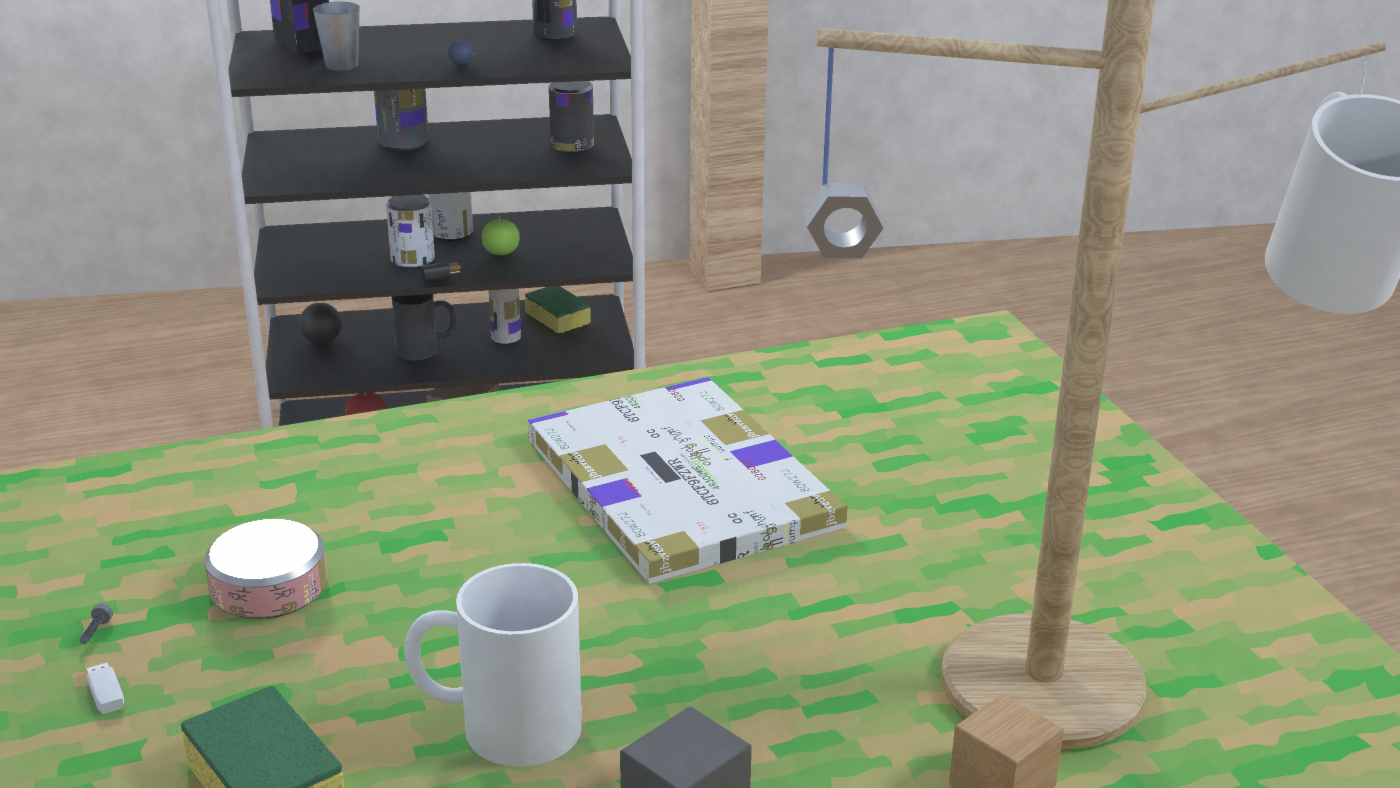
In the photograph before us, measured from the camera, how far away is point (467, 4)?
11.638 ft

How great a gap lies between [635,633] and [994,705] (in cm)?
27.2

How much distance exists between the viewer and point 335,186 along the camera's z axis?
9.292 feet

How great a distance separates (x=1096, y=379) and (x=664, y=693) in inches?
14.18

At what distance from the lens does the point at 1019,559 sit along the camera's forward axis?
1340 mm

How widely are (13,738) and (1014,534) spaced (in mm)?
735

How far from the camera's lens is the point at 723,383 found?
5.180 feet

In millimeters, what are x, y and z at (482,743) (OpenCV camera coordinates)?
(-139, 224, 1131)

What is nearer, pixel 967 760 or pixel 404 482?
pixel 967 760

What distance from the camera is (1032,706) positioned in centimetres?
116.6

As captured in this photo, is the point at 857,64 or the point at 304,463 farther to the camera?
the point at 857,64

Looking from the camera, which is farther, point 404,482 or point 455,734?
point 404,482

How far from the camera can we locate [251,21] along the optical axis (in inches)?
137.50

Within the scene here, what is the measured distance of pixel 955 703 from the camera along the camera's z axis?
117.9 cm

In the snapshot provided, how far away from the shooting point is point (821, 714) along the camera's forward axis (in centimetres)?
117.8

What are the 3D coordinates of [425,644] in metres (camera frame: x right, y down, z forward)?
(-0.193, 0.176, 1.241)

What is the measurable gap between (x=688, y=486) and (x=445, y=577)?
205mm
